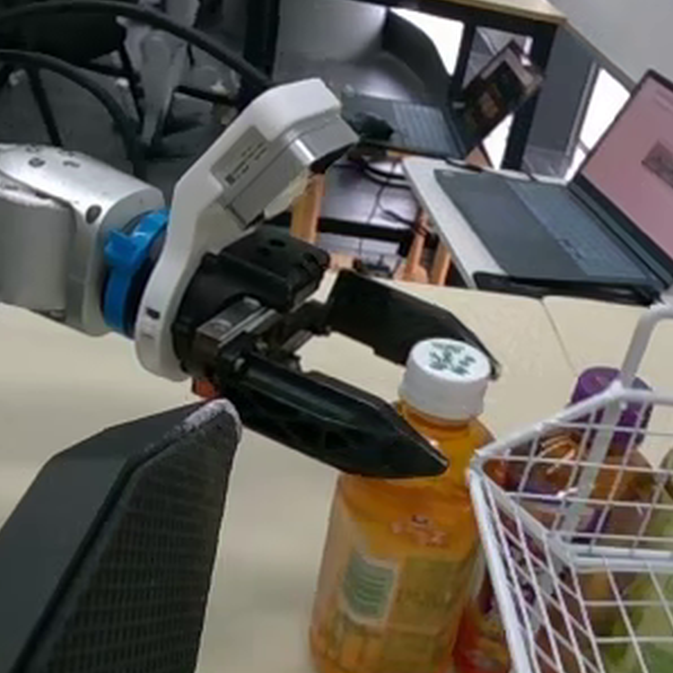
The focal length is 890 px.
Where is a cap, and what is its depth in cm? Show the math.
Position in the image: (448, 373)
Edge pixels: (405, 368), (485, 389)
Apparent span = √((485 - 405)² + (389 - 368)²) = 83 px
Real span ≈ 2.9 cm
Distance = focal length × real span / apparent span = 890 × 2.9 / 83 = 31.1 cm
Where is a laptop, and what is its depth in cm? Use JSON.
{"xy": [531, 217], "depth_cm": 125.6}
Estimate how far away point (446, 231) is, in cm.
115.1
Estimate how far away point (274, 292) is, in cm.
30.8
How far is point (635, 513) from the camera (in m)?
0.340
